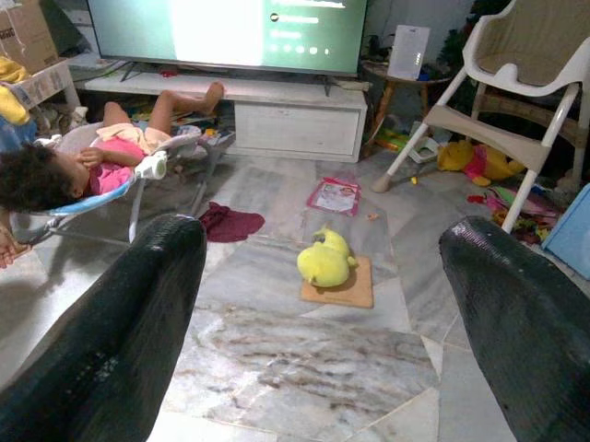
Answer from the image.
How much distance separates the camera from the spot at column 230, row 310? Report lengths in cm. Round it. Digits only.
100

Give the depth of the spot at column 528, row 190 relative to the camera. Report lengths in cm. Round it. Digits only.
118

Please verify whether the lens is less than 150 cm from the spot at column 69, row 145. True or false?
true

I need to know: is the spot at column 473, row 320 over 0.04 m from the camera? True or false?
true

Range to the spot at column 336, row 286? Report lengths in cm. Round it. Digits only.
108

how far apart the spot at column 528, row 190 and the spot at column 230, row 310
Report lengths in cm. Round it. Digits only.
99

